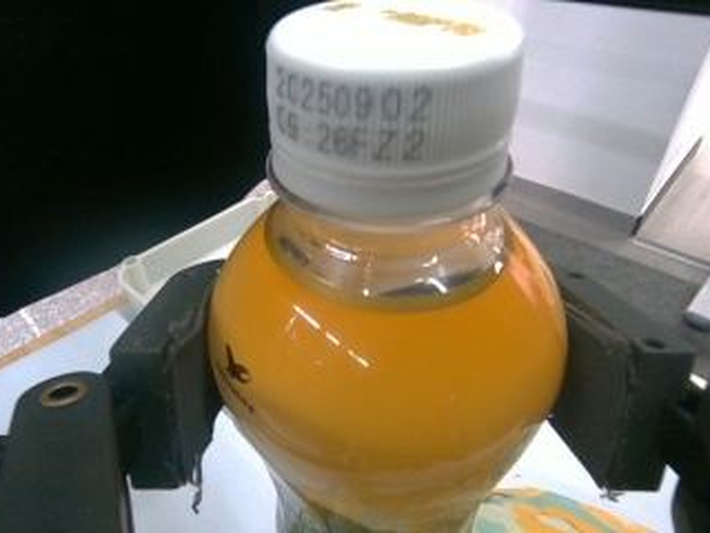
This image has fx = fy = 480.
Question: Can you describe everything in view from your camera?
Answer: A clear bottle of orange liquid with a white cap stands between my two dark gripper fingers. Behind it is part of a pale, raised-edge object on a light surface, with a dark area to the left and grey and white surfaces to the right. Something with a green and orange pattern shows at the bottom right.

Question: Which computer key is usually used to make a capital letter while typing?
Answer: The Shift key

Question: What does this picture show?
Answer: It shows a capped bottle of orange drink between two dark gripper fingers.

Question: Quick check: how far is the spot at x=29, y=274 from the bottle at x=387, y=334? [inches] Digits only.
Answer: 51.6

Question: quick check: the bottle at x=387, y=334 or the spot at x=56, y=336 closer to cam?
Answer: bottle at x=387, y=334

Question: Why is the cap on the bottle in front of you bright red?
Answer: The bottle's cap is actually white, not red.

